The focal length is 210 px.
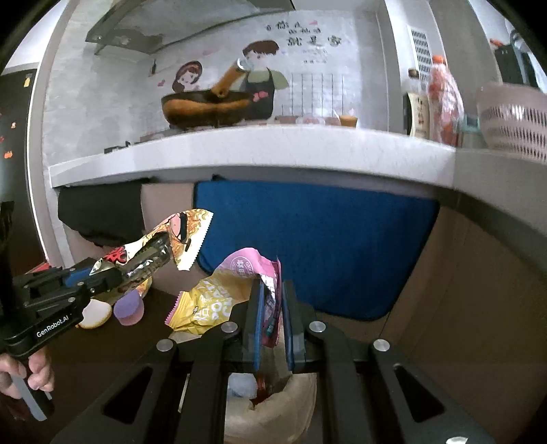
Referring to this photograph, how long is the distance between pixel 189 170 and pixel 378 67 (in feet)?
2.68

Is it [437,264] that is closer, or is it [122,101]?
[437,264]

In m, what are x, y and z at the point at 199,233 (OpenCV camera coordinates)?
(-0.066, 0.002, 0.183)

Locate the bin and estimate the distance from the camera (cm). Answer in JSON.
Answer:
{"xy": [270, 409], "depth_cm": 20.3}

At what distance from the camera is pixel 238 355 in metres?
0.06

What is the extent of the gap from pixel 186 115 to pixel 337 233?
19.33 inches

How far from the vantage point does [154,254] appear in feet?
0.53

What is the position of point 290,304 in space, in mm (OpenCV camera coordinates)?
(8, 33, 90)

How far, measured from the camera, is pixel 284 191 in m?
0.29

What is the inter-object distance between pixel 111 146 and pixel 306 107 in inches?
42.29

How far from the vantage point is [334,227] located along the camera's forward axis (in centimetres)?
28.6

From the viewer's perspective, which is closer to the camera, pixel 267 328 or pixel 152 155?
pixel 267 328

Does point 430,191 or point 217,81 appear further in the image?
point 217,81

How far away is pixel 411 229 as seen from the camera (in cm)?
25.2

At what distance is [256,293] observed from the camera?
0.324 ft

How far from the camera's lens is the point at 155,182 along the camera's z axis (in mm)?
382

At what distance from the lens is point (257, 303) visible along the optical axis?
9.0 centimetres

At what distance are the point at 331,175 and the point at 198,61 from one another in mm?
1012
